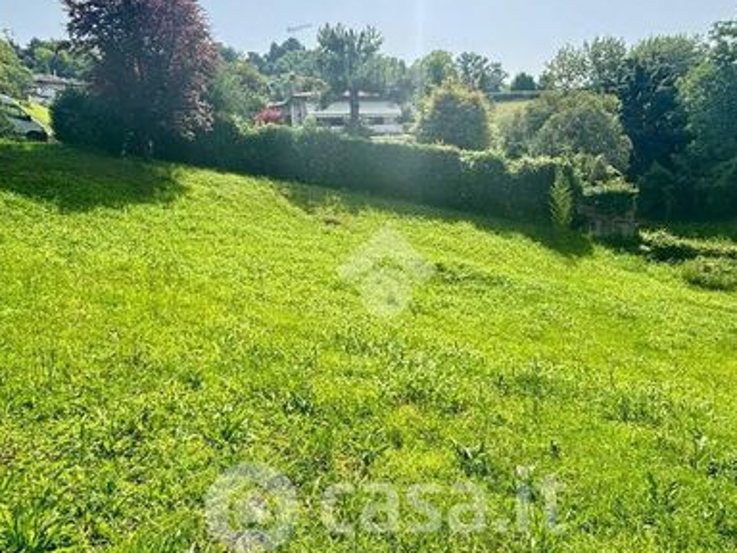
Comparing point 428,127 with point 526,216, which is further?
point 428,127

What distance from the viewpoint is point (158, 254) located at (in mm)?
8328

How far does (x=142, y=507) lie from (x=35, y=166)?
1119 centimetres

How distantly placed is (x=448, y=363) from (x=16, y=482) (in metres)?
3.89

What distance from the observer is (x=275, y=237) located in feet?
35.0

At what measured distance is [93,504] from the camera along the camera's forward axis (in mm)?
3137

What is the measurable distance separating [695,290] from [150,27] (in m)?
15.5

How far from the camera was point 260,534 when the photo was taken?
3.06 m

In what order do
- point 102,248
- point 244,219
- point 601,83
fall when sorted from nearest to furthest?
point 102,248
point 244,219
point 601,83

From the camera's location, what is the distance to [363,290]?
8.24 meters

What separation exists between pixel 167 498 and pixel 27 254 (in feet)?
18.1

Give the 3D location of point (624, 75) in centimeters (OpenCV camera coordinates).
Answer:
(1539, -1205, 3121)

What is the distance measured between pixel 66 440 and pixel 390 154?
14469mm

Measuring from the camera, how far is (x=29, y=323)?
5.28 meters

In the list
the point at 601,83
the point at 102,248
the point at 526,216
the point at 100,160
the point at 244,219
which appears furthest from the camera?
the point at 601,83

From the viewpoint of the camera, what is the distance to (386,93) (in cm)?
7219

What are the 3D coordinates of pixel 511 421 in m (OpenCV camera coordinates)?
(1.25, 1.26, 4.61)

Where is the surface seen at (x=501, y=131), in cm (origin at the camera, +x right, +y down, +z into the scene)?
(784, -851, 3079)

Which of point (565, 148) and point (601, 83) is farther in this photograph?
point (601, 83)

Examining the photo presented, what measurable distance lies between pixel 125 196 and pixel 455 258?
23.1 ft

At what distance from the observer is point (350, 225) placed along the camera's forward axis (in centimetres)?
1325

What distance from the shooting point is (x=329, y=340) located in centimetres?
598

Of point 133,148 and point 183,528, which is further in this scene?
point 133,148
